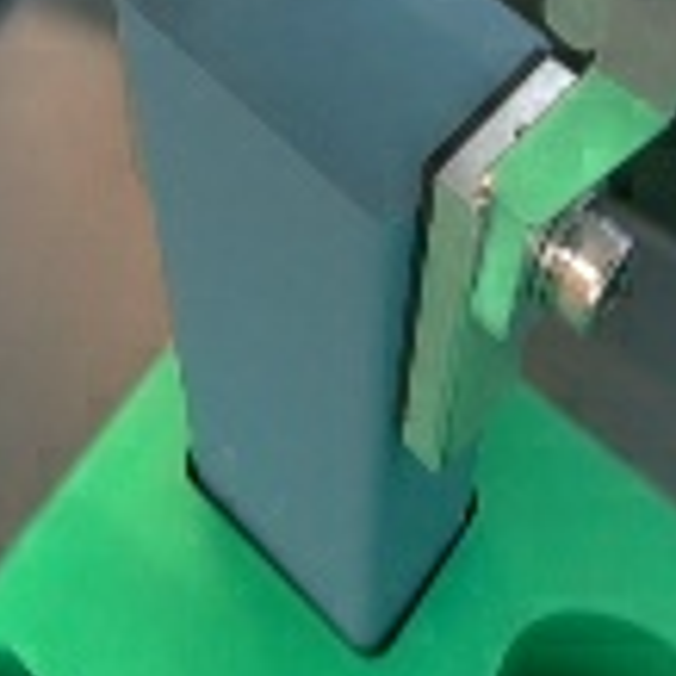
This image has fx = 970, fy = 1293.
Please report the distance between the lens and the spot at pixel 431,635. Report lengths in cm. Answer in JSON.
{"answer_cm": 17.9}
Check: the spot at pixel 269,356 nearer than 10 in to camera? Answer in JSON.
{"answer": true}
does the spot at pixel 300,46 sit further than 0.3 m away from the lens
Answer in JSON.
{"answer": false}
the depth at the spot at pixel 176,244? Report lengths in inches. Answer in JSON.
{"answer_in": 5.9}
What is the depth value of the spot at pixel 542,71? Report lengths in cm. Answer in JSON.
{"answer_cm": 11.8}
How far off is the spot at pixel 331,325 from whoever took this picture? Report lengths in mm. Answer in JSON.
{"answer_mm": 128}
